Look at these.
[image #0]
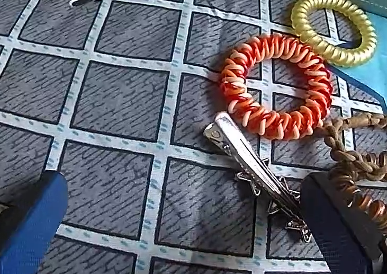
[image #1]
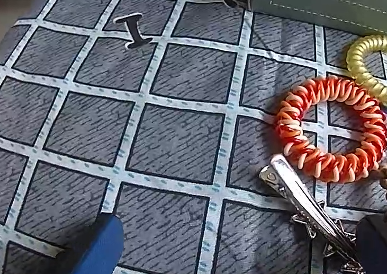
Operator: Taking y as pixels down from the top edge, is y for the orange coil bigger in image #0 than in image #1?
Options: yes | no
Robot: no
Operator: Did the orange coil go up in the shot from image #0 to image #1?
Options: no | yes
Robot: no
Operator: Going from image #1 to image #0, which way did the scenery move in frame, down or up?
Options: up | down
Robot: up
